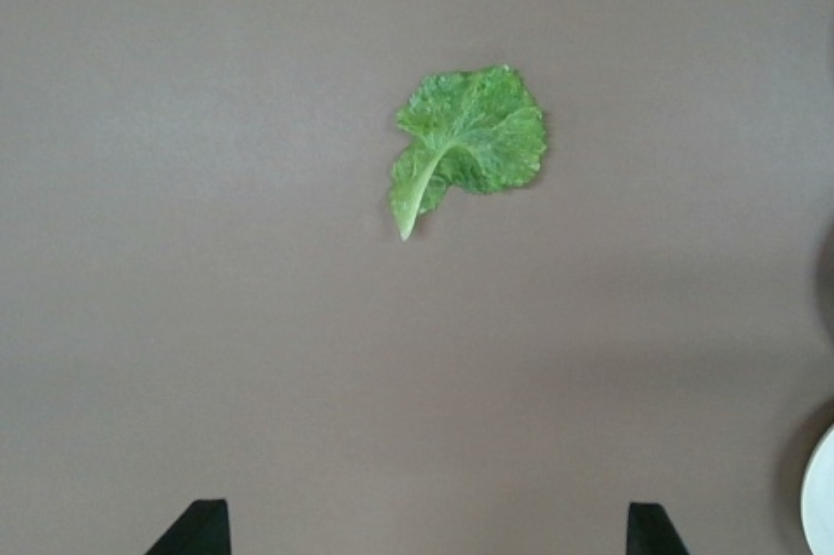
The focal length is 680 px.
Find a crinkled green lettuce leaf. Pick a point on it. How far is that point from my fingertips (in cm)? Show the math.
Where the fingertips would meet: pixel (427, 540), depth ≈ 16.4 cm
Crinkled green lettuce leaf: pixel (474, 122), depth ≈ 59.0 cm
Ahead = object depth - fingertip depth = 59.0 - 16.4 = 42.6 cm
Right of the fingertips ≈ 1.4 cm
Down from the fingertips ≈ -20.5 cm
Total distance = sqrt(ahead^2 + right^2 + down^2) = sqrt(42.6^2 + 1.4^2 + (-20.5)^2) = 47.3 cm
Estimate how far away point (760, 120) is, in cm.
60.2
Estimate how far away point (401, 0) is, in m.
0.59
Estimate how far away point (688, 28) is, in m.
0.59
